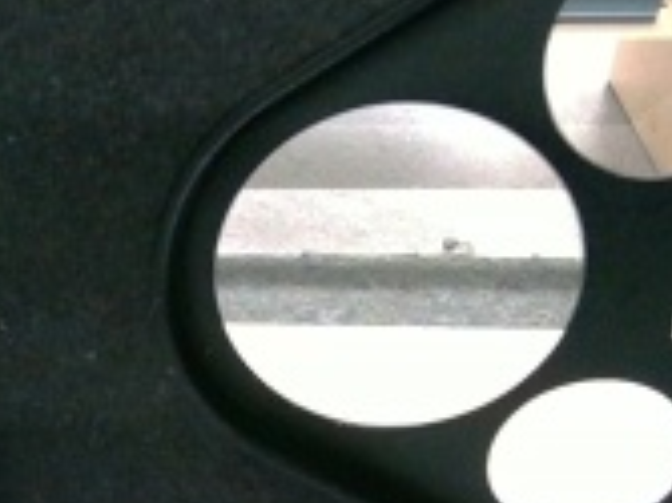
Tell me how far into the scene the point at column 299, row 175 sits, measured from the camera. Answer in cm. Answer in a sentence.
The image puts the point at column 299, row 175 at a depth of 163.1 centimeters.
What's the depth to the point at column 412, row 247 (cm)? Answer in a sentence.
The distance from the camera to the point at column 412, row 247 comes out to 145.3 centimeters.
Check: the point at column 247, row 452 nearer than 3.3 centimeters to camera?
No
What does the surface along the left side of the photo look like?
It is a very dark, speckled surface that looks nearly black.
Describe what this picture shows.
A close view of a dark plate with rounded openings, through which pale and grey bands and a bit of tan can be seen.
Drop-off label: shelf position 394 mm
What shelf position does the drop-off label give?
394 mm
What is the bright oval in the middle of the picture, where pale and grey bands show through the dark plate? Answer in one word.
Hole
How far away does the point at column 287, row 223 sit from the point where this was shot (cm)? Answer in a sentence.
Measured from the camera, the point at column 287, row 223 is 150.4 centimeters away.
